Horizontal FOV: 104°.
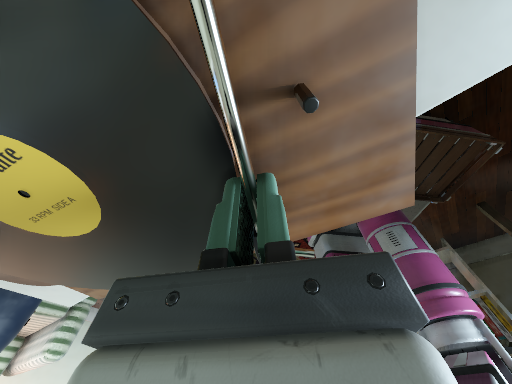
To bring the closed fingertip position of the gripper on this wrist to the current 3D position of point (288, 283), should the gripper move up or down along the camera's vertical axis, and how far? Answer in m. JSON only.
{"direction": "down", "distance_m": 0.024}

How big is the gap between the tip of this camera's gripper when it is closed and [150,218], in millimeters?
88

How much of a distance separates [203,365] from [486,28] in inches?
10.22

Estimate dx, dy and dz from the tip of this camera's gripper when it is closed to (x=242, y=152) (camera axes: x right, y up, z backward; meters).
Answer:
(-0.006, 0.023, 0.034)

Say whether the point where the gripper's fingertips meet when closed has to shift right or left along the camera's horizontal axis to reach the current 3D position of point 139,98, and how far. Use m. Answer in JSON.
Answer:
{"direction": "left", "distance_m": 0.058}

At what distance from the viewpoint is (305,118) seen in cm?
12.5

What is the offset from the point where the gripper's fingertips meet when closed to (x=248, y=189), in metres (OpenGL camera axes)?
(-0.004, 0.005, 0.019)

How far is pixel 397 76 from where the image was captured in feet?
0.362

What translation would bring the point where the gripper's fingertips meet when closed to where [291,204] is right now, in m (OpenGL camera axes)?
(0.032, -0.007, -0.042)

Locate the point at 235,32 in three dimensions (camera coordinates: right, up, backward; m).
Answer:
(-0.010, 0.078, -0.097)

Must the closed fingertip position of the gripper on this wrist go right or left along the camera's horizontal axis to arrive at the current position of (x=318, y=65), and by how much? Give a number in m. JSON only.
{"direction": "right", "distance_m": 0.034}

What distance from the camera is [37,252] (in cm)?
18.4

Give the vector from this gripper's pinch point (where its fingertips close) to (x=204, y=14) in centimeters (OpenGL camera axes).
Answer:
(-1.6, 6.2, 6.7)

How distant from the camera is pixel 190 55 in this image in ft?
0.338

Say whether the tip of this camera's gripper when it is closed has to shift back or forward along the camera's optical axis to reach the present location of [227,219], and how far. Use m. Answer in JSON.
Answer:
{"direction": "back", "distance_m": 0.038}

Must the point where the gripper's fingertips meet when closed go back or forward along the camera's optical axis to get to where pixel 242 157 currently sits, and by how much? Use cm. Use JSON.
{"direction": "back", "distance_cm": 3.2}

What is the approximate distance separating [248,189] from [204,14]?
2.96 inches

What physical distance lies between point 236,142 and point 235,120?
1.0 centimetres

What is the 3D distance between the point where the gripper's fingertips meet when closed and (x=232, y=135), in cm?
5.1

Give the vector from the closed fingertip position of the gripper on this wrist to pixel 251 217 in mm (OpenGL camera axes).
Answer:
(-2, -13, -1)
